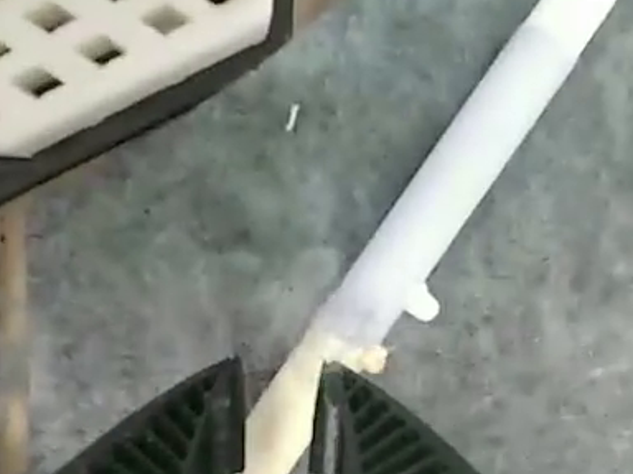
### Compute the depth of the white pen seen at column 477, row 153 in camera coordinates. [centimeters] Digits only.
13.5

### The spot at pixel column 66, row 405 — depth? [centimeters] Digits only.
13.4

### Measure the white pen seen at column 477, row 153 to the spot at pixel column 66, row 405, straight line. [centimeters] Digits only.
8.7

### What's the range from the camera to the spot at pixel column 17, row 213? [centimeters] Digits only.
13.2

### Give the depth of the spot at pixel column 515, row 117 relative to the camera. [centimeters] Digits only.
13.5

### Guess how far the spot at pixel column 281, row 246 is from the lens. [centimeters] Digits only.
13.6

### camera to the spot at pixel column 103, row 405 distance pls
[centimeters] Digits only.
13.5

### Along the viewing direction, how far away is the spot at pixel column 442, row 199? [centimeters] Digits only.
13.5

